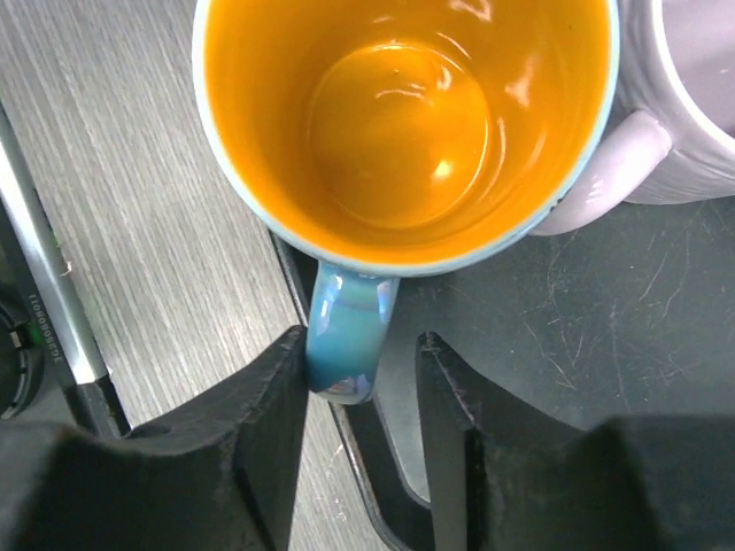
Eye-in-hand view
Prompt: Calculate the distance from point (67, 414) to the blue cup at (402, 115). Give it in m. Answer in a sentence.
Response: The distance is about 0.199 m.

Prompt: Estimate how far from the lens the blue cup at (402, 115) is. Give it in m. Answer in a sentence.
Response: It's about 0.163 m away.

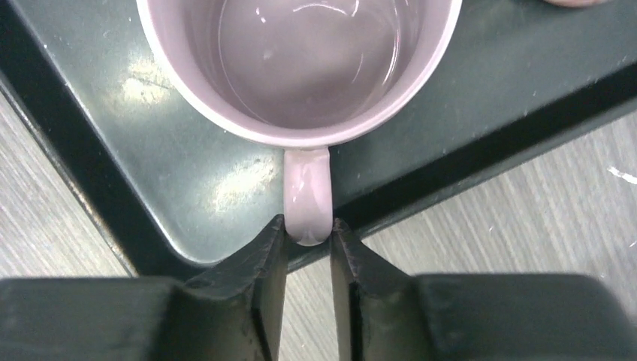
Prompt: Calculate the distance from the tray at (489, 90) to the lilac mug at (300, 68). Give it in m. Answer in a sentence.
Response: The distance is about 0.102 m.

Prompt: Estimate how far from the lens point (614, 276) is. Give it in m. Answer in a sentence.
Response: It's about 0.198 m away.

